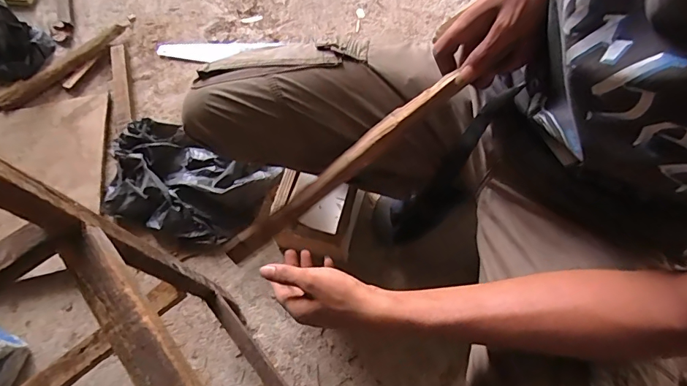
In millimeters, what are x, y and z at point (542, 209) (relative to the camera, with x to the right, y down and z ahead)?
(216, 18, 459)

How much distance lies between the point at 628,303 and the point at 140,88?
3.002 ft

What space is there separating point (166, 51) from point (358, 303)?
77.7 centimetres

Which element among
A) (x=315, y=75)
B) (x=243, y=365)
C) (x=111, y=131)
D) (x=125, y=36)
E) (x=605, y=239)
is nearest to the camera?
(x=605, y=239)

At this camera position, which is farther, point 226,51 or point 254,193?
point 226,51

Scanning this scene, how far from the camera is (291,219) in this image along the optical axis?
55.0 centimetres

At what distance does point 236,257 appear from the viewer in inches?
23.30

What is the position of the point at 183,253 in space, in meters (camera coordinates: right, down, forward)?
(-0.275, 0.104, 0.729)

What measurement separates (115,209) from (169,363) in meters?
0.549

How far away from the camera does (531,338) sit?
14.35 inches

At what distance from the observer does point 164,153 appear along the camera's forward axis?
77.0cm

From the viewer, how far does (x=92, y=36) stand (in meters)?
0.957

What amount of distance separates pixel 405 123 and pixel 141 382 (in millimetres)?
334

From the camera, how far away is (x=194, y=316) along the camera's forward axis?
0.701m

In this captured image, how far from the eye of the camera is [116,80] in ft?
2.885

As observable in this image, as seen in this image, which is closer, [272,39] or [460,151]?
[460,151]

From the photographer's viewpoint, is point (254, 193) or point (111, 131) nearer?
point (254, 193)

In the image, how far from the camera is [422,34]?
38.88 inches

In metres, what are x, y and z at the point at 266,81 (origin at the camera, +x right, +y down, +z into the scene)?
(-0.092, -0.132, 0.504)

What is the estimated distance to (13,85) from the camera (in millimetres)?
893

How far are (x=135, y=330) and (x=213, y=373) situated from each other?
422 millimetres

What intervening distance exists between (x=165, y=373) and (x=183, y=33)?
2.869ft

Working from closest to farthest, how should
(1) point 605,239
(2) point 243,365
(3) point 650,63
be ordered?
(3) point 650,63 → (1) point 605,239 → (2) point 243,365
